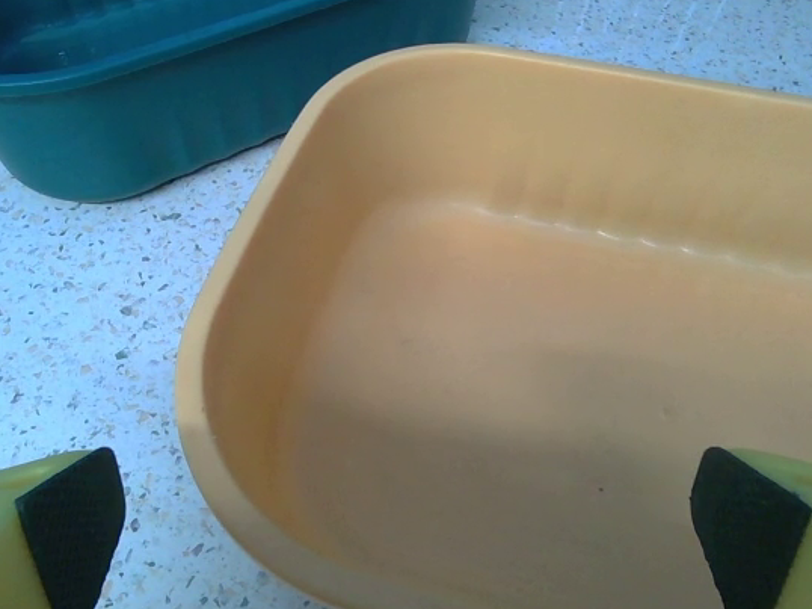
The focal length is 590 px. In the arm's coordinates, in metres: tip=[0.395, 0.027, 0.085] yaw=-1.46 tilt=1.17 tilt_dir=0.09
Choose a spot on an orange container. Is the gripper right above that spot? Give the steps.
Orange container: pixel (510, 281)
Going straight down, the gripper lands at: (391, 588)
Gap right in the picture ≈ 0.042 m
Gap up in the picture ≈ 0.096 m
Picture right, in the arm's axes = (cos(yaw), sin(yaw)) = (cos(-1.46), sin(-1.46)) = (0.111, -0.994)
Picture up, in the arm's axes = (-sin(yaw), cos(yaw)) = (0.994, 0.111)
Move = gap right × picture right + gap up × picture up = 0.042 × (0.111, -0.994) + 0.096 × (0.994, 0.111) = (0.100, -0.031) m
Goal = tip + move = (0.395, 0.027) + (0.100, -0.031) = (0.495, -0.004) m
Distance to move = √(0.100² + (-0.031)²) = 0.105 m
Lined up (within 0.02 m)? 0.105 ≥ 0.02, so no
